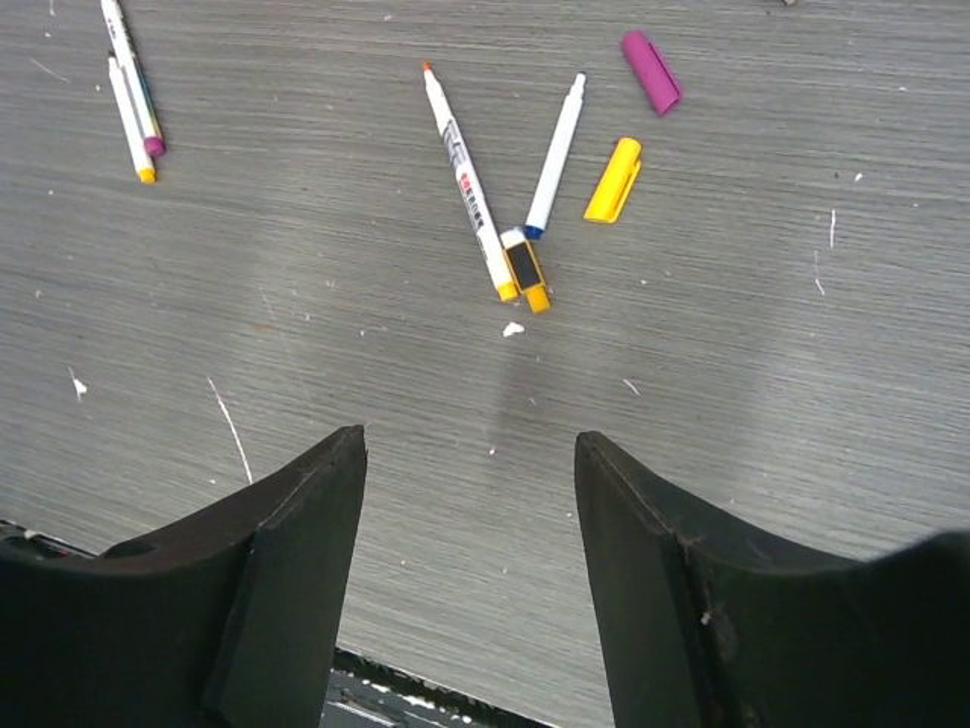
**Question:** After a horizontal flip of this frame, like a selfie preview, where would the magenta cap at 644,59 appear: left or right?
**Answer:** left

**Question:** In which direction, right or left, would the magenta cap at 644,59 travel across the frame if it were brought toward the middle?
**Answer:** left

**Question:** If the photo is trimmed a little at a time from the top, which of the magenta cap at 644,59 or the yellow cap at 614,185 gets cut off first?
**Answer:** the magenta cap

